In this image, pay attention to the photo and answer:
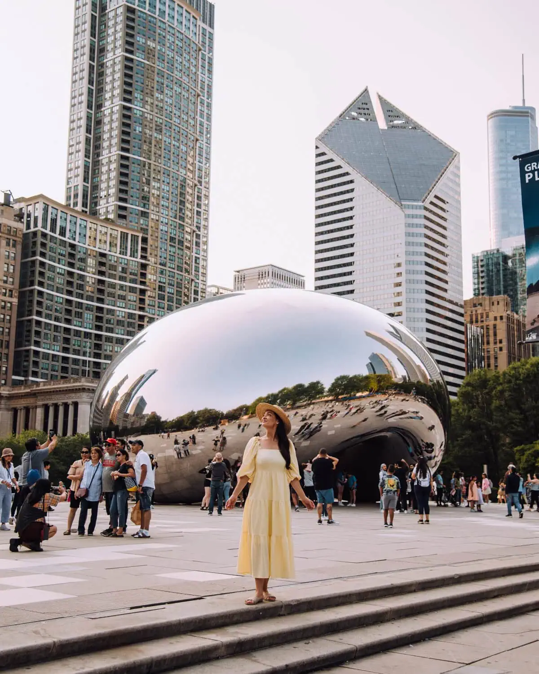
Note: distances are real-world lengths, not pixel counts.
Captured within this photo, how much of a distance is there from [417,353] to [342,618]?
17.6 metres

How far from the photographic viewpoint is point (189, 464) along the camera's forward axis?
21.3 meters

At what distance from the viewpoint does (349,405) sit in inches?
830

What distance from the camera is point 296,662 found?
17.4 ft

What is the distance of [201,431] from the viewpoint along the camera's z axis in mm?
20562

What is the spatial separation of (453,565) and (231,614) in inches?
168

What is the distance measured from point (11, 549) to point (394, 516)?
42.3 ft

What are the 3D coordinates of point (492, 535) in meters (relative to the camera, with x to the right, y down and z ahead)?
(4.28, 3.81, 14.27)

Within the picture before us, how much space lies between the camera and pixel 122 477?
41.0ft

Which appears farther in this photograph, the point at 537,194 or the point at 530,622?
the point at 537,194

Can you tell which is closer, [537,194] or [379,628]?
[379,628]

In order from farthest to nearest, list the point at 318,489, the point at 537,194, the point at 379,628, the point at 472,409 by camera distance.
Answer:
the point at 472,409
the point at 537,194
the point at 318,489
the point at 379,628

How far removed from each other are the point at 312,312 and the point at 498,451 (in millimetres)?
46254

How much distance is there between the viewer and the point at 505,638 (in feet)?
21.3

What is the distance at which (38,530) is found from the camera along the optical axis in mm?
10023

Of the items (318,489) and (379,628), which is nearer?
(379,628)

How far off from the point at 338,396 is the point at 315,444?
157 cm

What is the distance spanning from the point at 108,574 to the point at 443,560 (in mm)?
4402

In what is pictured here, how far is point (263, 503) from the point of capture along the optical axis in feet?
21.7

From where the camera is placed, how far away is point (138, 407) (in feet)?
70.1

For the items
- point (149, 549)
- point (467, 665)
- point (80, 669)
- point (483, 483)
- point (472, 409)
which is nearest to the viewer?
point (80, 669)

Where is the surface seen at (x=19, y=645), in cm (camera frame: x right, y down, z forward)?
(-157, 194, 467)

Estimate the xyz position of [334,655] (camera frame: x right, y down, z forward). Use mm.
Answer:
(488, 2398, 5598)
